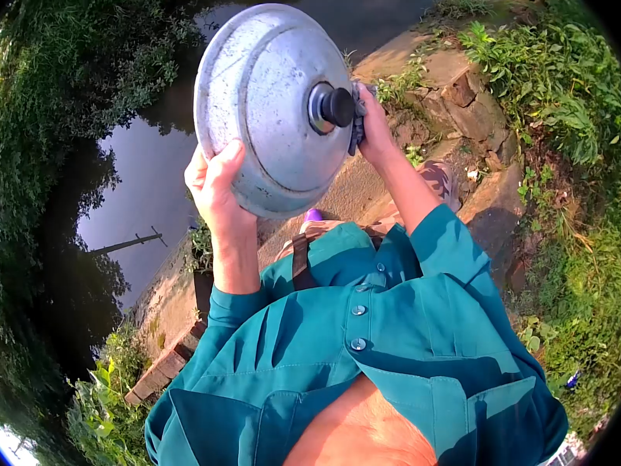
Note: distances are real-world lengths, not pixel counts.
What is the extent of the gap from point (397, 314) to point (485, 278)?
0.455 ft

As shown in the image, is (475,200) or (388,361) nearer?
(388,361)

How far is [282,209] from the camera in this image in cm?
26.9

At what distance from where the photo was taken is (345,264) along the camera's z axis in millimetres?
332

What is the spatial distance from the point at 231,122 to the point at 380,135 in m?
0.217

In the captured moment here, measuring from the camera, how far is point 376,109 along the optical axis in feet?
0.986

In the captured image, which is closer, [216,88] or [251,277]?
[216,88]

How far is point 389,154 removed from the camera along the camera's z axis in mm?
308

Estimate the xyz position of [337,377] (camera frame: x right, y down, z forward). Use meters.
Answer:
(0.022, 0.112, 0.161)

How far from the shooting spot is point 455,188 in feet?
1.842

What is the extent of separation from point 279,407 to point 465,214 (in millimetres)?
1033

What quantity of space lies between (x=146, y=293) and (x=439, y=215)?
2.029 metres

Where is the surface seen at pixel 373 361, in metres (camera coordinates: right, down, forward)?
(0.052, 0.102, 0.168)

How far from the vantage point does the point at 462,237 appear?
0.263 metres

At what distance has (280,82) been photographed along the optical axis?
0.179 metres

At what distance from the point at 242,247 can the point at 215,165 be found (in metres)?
0.105

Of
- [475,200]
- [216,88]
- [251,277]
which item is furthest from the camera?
[475,200]

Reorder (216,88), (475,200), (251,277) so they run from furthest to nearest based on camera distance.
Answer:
(475,200), (251,277), (216,88)

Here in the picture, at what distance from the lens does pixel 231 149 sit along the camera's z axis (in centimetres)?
17.6

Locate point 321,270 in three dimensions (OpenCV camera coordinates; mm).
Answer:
(16, 52, 335)

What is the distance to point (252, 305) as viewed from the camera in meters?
0.295

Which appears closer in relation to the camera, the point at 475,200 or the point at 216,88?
the point at 216,88

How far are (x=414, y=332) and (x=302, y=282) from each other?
0.184 meters
